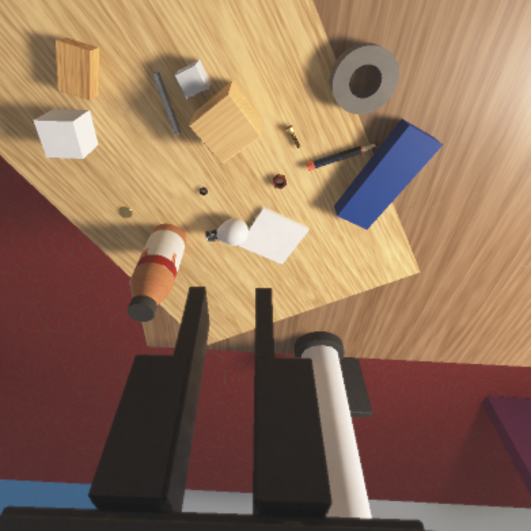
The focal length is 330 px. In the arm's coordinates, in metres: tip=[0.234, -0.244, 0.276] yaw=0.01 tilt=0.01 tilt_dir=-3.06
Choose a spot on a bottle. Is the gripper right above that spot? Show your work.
Bottle: at (155, 270)
Spot straight below the gripper: (251, 104)
Gap right in the image: about -0.111 m
Gap up in the image: about -0.165 m
Image right, in the arm's axes = (cos(yaw), sin(yaw)) = (cos(0.01), sin(0.01)) = (1.000, 0.010)
Image up, in the arm's axes = (-sin(yaw), cos(yaw)) = (-0.010, 1.000)
Move = gap right * image right + gap up * image up = -0.111 * (1.000, 0.010) + (-0.165) * (-0.010, 1.000) = (-0.109, -0.166) m
Target = tip + move = (0.234, -0.244) + (-0.109, -0.166) = (0.125, -0.410) m
Length of the move = sqrt((-0.109)^2 + (-0.166)^2) = 0.199 m
Lined up (within 0.02 m)? 0.199 >= 0.02, so no
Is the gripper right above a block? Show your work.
Block: at (227, 122)
Spot straight below the gripper: (251, 104)
Gap right in the image: about -0.022 m
Gap up in the image: about -0.004 m
Image right, in the arm's axes = (cos(yaw), sin(yaw)) = (cos(0.01), sin(0.01)) = (1.000, 0.010)
Image up, in the arm's axes = (-sin(yaw), cos(yaw)) = (-0.010, 1.000)
Move = gap right * image right + gap up * image up = -0.022 * (1.000, 0.010) + (-0.004) * (-0.010, 1.000) = (-0.022, -0.004) m
Target = tip + move = (0.234, -0.244) + (-0.022, -0.004) = (0.212, -0.248) m
Length of the move = sqrt((-0.022)^2 + (-0.004)^2) = 0.022 m
Lined up (within 0.02 m)? 0.022 >= 0.02, so no
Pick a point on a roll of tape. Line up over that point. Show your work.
Roll of tape: at (379, 86)
Spot straight below the gripper: (251, 104)
Gap right in the image: about 0.131 m
Gap up in the image: about 0.023 m
Image right, in the arm's axes = (cos(yaw), sin(yaw)) = (cos(0.01), sin(0.01)) = (1.000, 0.010)
Image up, in the arm's axes = (-sin(yaw), cos(yaw)) = (-0.010, 1.000)
Move = gap right * image right + gap up * image up = 0.131 * (1.000, 0.010) + 0.023 * (-0.010, 1.000) = (0.131, 0.024) m
Target = tip + move = (0.234, -0.244) + (0.131, 0.024) = (0.365, -0.220) m
Length of the move = sqrt(0.131^2 + 0.024^2) = 0.133 m
Already lined up (within 0.02 m)? 0.133 >= 0.02, so no
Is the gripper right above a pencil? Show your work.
Pencil: at (338, 156)
Spot straight below the gripper: (251, 104)
Gap right in the image: about 0.103 m
Gap up in the image: about -0.057 m
Image right, in the arm's axes = (cos(yaw), sin(yaw)) = (cos(0.01), sin(0.01)) = (1.000, 0.010)
Image up, in the arm's axes = (-sin(yaw), cos(yaw)) = (-0.010, 1.000)
Move = gap right * image right + gap up * image up = 0.103 * (1.000, 0.010) + (-0.057) * (-0.010, 1.000) = (0.104, -0.056) m
Target = tip + move = (0.234, -0.244) + (0.104, -0.056) = (0.338, -0.300) m
Length of the move = sqrt(0.104^2 + (-0.056)^2) = 0.118 m
Lined up (within 0.02 m)? 0.118 >= 0.02, so no
